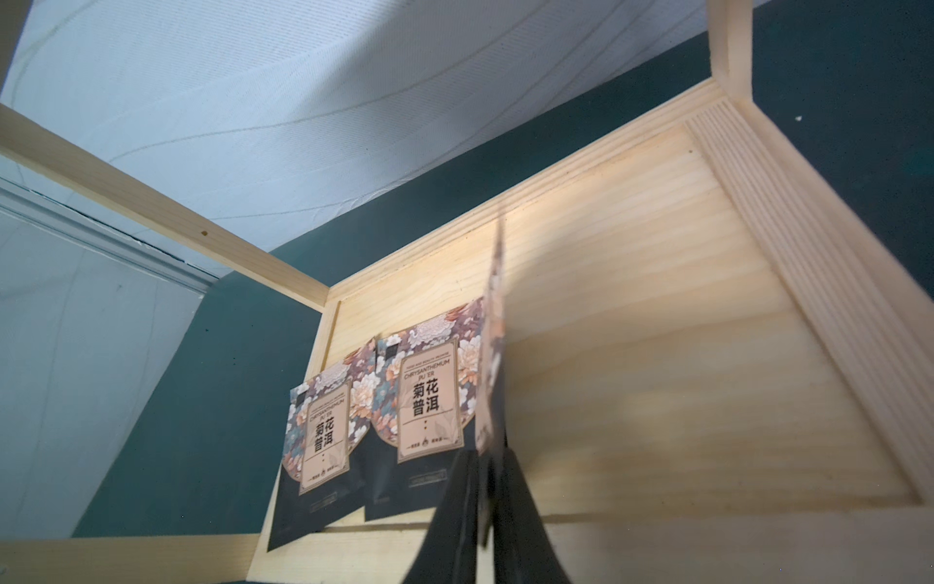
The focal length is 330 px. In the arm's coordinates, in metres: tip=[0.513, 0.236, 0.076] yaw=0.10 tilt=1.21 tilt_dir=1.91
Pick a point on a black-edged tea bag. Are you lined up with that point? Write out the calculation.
Black-edged tea bag: pixel (426, 357)
Where the gripper would land if lowered straight down: (537, 491)
Gap right in the image ≈ -0.058 m
Gap up in the image ≈ 0.064 m
Image right, in the arm's axes = (cos(yaw), sin(yaw)) = (cos(0.10), sin(0.10)) = (0.995, 0.100)
Image up, in the arm's axes = (-sin(yaw), cos(yaw)) = (-0.100, 0.995)
Move = gap right × image right + gap up × image up = -0.058 × (0.995, 0.100) + 0.064 × (-0.100, 0.995) = (-0.064, 0.058) m
New position = tip + move = (0.513, 0.236) + (-0.064, 0.058) = (0.449, 0.294) m
Distance to move = √((-0.064)² + 0.058²) = 0.086 m
Lined up (within 0.02 m)? 0.086 ≥ 0.02, so no
